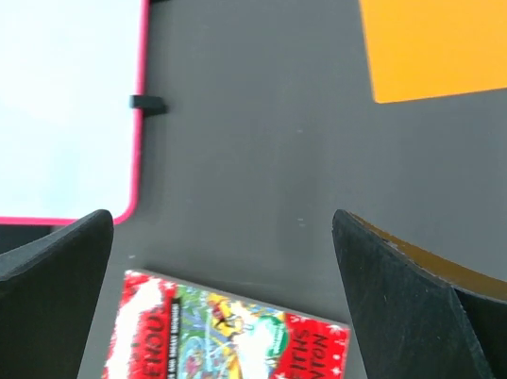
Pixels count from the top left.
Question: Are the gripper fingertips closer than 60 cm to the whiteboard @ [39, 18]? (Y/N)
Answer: Y

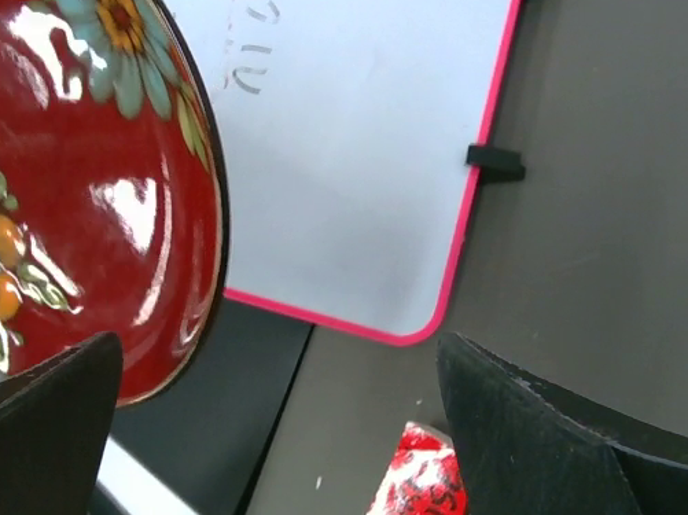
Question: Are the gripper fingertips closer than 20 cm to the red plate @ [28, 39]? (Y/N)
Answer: Y

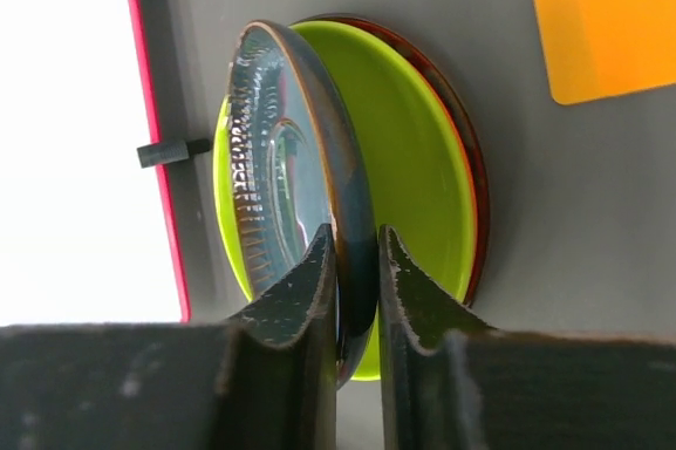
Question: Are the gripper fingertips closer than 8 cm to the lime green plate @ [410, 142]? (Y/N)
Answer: Y

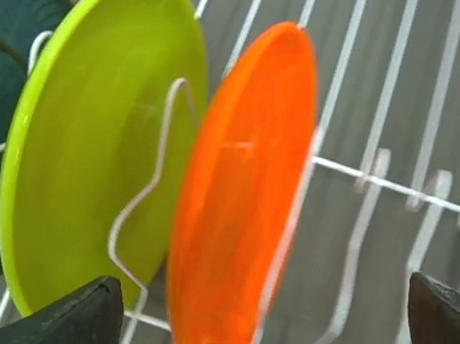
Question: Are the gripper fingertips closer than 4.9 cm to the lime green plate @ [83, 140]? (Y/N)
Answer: N

